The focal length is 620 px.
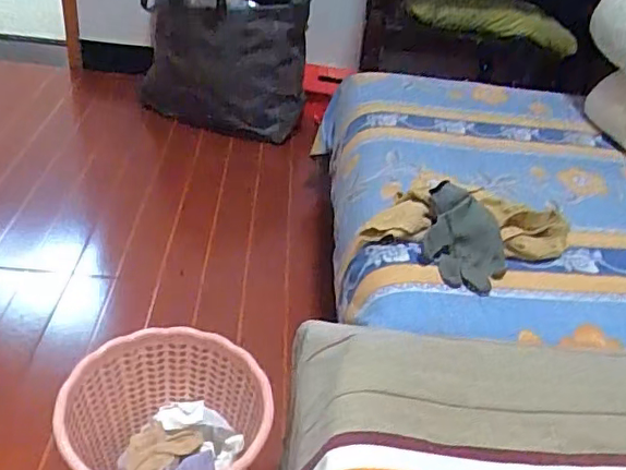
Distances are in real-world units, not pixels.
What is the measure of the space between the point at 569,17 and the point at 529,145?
0.55 metres

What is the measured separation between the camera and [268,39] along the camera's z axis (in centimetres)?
158.2

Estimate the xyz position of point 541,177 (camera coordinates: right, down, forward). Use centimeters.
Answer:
(40.3, -10.2, 110.2)

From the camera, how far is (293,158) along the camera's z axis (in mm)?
1672

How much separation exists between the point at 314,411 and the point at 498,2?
1218 millimetres

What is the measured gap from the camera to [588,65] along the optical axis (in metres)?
1.66

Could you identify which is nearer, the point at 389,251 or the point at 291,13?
the point at 389,251

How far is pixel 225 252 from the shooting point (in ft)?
5.69

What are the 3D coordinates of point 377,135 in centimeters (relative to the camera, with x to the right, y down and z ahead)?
(12.4, -18.9, 118.7)

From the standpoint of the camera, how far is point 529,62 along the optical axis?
1.68m

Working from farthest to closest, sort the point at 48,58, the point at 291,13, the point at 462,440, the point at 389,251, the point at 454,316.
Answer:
the point at 48,58, the point at 291,13, the point at 389,251, the point at 454,316, the point at 462,440

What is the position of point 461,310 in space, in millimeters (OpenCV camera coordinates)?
(197, 100, 820)

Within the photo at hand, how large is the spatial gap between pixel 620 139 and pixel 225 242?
101.0cm

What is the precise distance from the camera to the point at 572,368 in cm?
69.9

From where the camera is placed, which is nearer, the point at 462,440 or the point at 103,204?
the point at 462,440

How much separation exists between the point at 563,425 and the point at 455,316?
0.21 meters

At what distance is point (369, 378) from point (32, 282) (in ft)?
3.23

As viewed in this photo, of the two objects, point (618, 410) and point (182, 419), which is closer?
point (618, 410)

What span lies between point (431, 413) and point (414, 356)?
2.62 inches

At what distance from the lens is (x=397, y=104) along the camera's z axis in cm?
123.5

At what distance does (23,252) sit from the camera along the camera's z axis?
1371 mm

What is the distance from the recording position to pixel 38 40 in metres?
1.79

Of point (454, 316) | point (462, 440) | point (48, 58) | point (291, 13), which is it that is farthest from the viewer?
point (48, 58)
